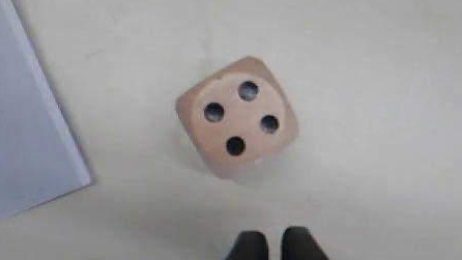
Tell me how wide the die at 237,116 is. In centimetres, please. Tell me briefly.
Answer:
Roughly 2.9 centimetres.
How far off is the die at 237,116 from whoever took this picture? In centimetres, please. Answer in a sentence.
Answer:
The camera is 14.3 centimetres from the die at 237,116.
